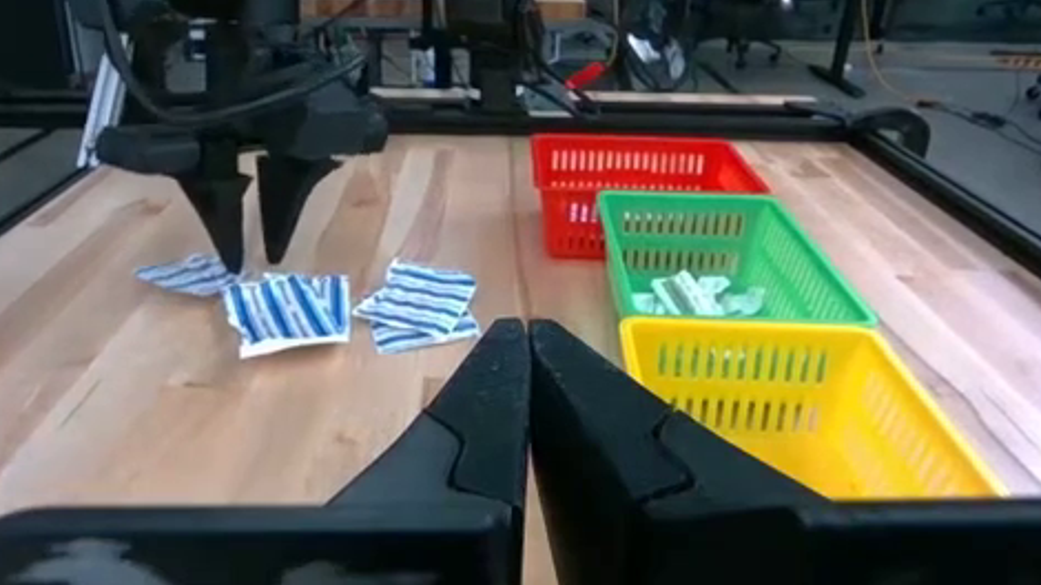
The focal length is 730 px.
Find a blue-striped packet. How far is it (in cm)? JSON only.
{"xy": [424, 295], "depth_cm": 43.9}
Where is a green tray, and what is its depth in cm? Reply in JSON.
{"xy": [709, 235], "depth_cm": 45.7}
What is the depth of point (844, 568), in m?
0.036
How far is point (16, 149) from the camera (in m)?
2.943
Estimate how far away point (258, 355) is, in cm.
38.8
